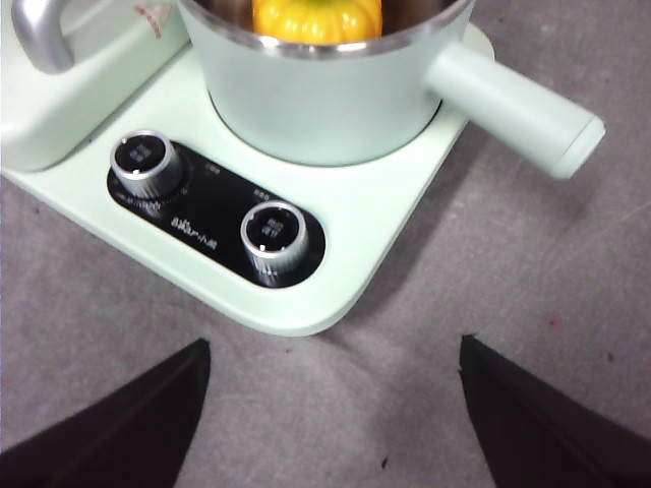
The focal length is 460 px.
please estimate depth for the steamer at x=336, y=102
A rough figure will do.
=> ~22 centimeters
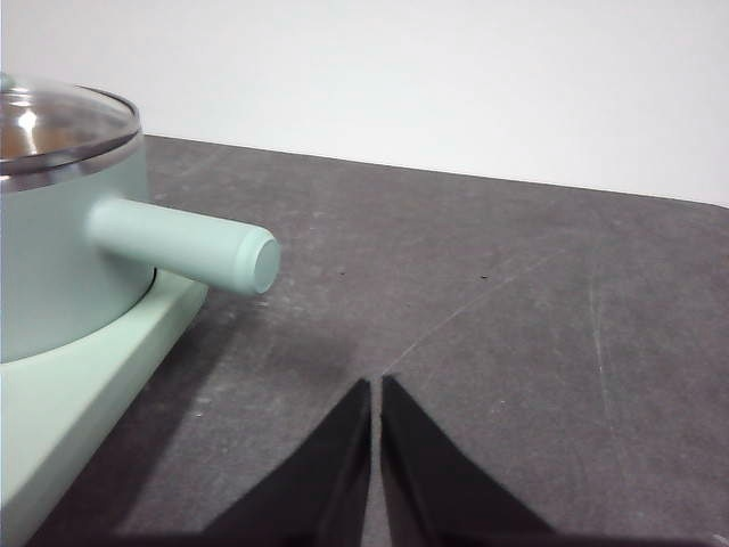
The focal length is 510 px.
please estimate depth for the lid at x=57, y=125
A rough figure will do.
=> ~29 centimeters
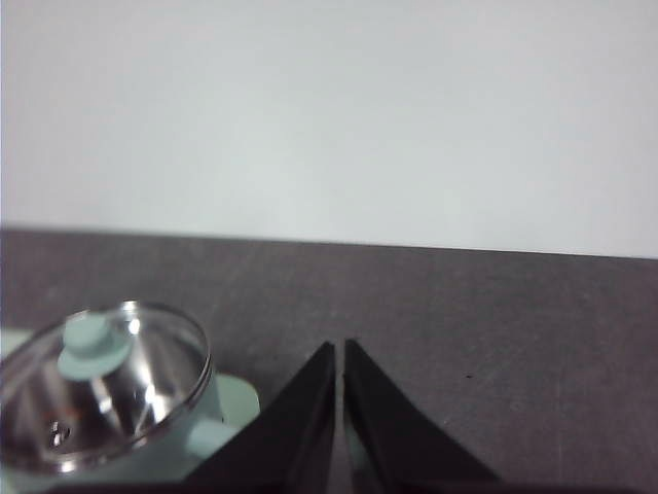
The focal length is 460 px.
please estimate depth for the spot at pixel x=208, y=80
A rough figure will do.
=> ~71 centimeters
